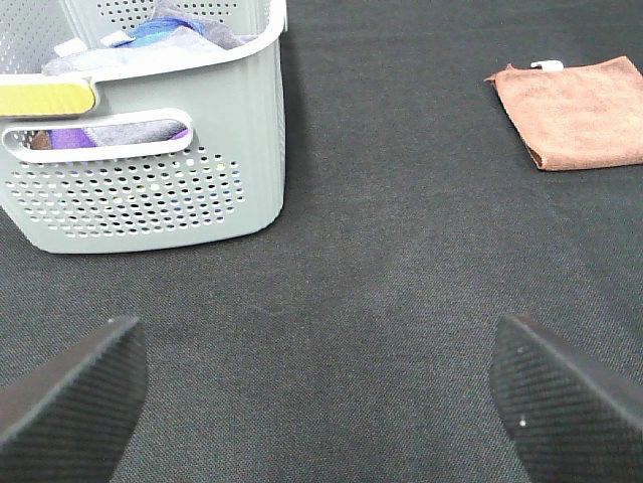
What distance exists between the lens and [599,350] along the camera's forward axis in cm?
36.4

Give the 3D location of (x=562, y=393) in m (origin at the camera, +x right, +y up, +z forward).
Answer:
(0.044, -0.032, 0.091)

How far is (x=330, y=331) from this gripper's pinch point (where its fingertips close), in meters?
0.263

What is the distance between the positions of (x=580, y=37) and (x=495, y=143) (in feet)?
0.791

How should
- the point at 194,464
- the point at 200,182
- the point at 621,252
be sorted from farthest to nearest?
the point at 621,252
the point at 200,182
the point at 194,464

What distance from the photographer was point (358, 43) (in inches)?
25.16

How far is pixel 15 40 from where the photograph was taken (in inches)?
17.63

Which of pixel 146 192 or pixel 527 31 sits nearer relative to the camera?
pixel 146 192

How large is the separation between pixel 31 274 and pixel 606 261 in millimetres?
477

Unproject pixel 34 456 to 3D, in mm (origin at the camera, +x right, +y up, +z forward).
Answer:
(-46, -38, 80)

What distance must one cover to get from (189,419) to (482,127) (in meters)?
0.396

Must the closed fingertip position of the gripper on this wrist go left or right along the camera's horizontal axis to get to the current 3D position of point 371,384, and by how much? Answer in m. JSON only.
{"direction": "right", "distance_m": 0.037}

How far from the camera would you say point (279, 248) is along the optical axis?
0.428 metres

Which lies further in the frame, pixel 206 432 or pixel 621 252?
pixel 621 252

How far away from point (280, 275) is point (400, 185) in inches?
5.84

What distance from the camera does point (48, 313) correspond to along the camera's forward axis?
39.4cm

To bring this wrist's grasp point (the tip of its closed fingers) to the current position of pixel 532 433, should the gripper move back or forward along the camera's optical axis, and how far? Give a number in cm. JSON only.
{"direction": "back", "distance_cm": 2.2}

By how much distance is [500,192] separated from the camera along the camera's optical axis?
0.466 meters

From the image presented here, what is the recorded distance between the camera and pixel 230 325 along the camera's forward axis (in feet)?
1.259

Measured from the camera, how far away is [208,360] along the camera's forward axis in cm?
36.7

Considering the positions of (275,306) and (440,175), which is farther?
(440,175)

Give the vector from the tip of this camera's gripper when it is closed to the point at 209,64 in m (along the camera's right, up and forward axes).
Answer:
(-0.064, 0.121, 0.169)

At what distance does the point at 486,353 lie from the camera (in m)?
0.360

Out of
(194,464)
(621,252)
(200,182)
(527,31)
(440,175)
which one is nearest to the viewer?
(194,464)

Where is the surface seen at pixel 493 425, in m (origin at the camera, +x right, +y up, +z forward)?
(0.114, -0.135, 0.328)

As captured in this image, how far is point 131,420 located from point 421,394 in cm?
27.2

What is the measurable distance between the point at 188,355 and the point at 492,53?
1.628 feet
